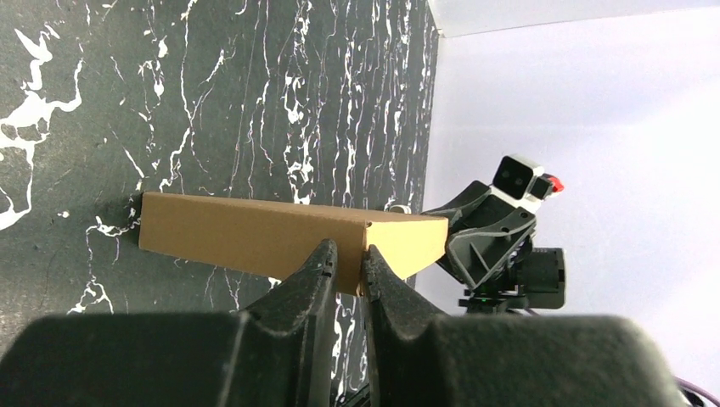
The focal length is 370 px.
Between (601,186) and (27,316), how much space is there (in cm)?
85.3

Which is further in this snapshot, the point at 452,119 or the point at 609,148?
the point at 452,119

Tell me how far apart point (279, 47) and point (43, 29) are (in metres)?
0.17

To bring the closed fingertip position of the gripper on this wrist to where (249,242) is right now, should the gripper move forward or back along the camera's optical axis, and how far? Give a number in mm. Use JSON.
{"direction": "forward", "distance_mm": 19}

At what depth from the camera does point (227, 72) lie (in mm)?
248

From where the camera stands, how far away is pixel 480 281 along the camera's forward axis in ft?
1.19

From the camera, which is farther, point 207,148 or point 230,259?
point 207,148

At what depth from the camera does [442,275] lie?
0.80m

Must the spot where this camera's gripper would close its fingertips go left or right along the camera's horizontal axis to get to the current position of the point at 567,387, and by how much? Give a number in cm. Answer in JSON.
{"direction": "right", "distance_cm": 2.0}

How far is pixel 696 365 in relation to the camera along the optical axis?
635mm

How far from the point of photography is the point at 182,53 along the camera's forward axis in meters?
0.21

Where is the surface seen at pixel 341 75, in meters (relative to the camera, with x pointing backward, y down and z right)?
(-0.406, -0.146, -0.013)

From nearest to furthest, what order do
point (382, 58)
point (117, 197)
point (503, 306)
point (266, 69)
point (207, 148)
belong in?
point (117, 197) → point (207, 148) → point (266, 69) → point (503, 306) → point (382, 58)

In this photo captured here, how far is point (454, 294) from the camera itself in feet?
2.59

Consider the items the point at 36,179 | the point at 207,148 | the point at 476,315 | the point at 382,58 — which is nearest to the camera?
the point at 476,315

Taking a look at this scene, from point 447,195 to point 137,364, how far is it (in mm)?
831

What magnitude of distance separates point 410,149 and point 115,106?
0.56 metres

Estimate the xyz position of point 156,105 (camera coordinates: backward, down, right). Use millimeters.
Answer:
(-201, -56, -109)

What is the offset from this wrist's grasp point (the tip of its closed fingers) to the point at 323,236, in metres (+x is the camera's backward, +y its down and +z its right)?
(-0.004, -0.006, -0.010)

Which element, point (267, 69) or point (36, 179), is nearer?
point (36, 179)

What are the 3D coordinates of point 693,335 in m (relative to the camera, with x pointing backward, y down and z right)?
(-0.642, 0.227, 0.601)

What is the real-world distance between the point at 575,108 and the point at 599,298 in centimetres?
38.4

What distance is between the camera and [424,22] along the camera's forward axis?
72.2 cm

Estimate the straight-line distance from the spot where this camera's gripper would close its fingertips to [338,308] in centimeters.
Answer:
30.8

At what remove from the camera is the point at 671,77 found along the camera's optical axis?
702 mm

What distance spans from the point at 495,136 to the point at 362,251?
29.58 inches

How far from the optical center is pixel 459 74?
2.809ft
